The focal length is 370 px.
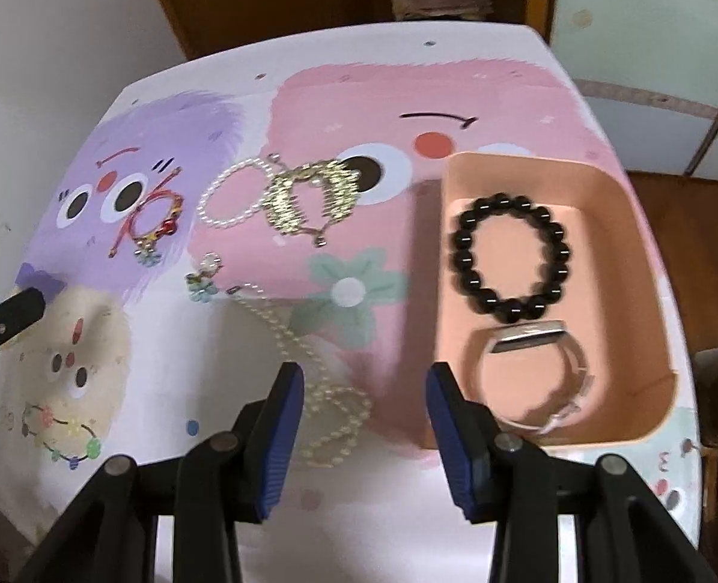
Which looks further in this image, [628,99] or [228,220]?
[628,99]

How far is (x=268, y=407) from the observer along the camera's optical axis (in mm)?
93

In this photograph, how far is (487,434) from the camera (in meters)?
0.081

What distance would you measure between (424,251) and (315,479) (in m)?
0.158

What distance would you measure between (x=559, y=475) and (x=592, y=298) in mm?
176

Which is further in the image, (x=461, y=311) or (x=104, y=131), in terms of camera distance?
(x=104, y=131)

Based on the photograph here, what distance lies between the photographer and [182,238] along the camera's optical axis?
0.281m

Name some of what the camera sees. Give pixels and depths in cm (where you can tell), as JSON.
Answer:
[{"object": "red cord bracelet", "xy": [153, 220]}, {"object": "pearl necklace", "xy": [330, 418]}, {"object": "silver bangle", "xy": [535, 373]}, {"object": "black bead bracelet", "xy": [511, 256]}, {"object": "pink tray", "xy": [633, 236], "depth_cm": 18.0}, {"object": "pearl bracelet", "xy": [231, 199]}]

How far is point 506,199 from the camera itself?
0.233 m

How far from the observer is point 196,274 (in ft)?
0.858

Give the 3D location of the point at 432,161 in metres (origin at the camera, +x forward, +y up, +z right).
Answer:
(0.277, 0.103, 0.059)

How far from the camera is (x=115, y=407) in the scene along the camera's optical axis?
22.1 centimetres

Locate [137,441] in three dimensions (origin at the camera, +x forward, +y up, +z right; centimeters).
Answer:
(20.8, -10.6, -15.4)

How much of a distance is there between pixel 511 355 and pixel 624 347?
7.6 centimetres

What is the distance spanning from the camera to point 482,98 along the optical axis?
1.013 ft

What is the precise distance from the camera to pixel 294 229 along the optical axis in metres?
0.264

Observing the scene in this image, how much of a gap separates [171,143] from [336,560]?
41.7 cm

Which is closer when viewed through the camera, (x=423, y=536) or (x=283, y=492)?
(x=423, y=536)
